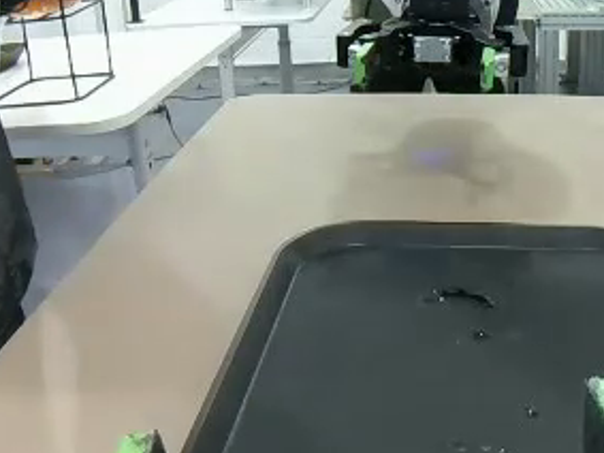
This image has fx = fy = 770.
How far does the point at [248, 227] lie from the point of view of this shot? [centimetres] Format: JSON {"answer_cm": 58.0}
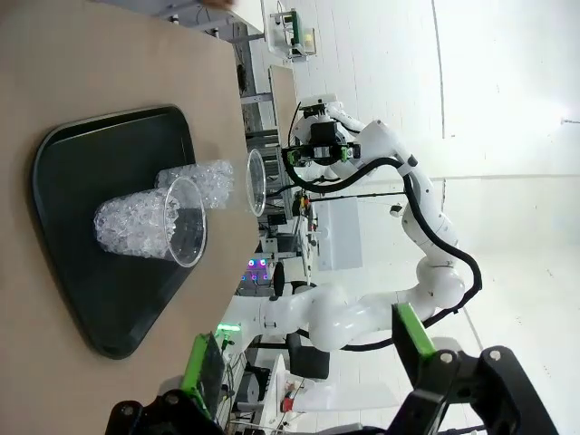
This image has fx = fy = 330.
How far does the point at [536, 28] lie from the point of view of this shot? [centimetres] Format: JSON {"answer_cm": 270.0}
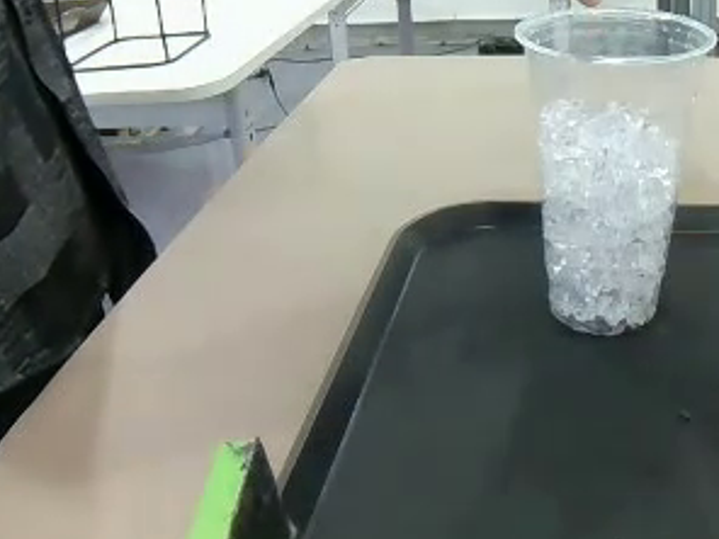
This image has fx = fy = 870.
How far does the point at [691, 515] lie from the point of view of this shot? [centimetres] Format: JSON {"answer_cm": 31.3}
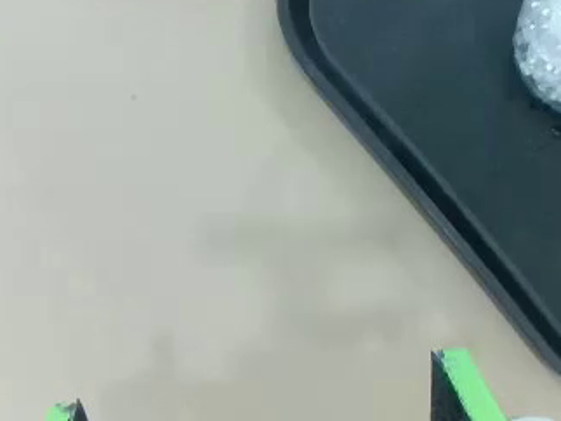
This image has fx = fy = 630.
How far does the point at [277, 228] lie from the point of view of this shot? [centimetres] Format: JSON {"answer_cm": 26.6}
